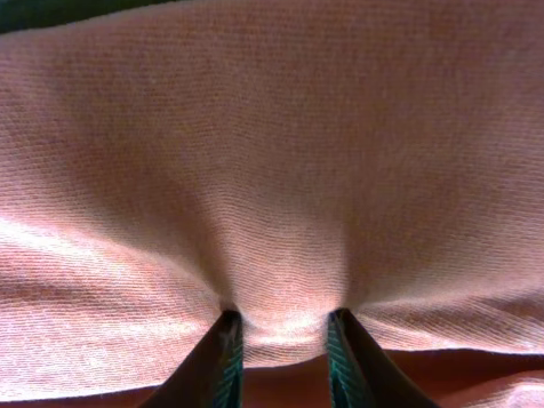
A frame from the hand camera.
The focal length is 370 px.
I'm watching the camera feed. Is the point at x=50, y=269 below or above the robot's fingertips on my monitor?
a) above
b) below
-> a
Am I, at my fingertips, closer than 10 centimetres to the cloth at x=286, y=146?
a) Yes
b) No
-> a
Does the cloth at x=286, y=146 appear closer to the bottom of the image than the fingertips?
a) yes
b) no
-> b
